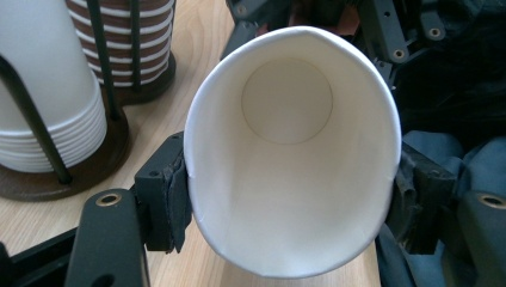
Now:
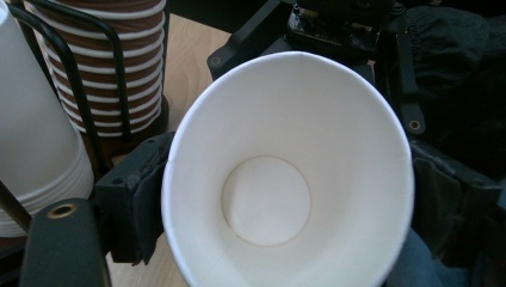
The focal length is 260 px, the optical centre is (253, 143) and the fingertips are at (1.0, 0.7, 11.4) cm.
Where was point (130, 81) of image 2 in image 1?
[143, 28]
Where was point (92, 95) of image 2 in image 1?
[108, 40]
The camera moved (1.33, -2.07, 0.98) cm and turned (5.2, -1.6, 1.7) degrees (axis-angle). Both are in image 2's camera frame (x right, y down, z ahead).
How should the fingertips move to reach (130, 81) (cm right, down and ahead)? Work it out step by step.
In image 1: (143, 28)
Lens distortion: small
With the camera's turn undone = (143, 28) rotated by (-5.2, 1.6, -1.7) degrees = (152, 59)
Shift in x = 152 - 130 = 22 px
Pixels from centre = 152 - 253 = -101 px
Depth = (focal length · move right - pixels from centre · move ahead) / shift = (260 · 1.33 - (-101) · 0.98) / 22 = (345.8 - (-98.98)) / 22 = 444.78 / 22 = 20.2 cm
Right of the camera = (x - centre x) · depth / focal length = (130 - 253) · 20.2 / 260 = -9.6 cm
Down from the camera = (y - centre y) · depth / focal length = (81 - 143) · 20.2 / 260 = -4.8 cm
Offset = (right, down, depth) - fingertips = (-9.6, -4.8, 20.2) - (1.0, 0.7, 11.4) = (-10.6, -5.5, 8.8) cm
Between the fingers? no
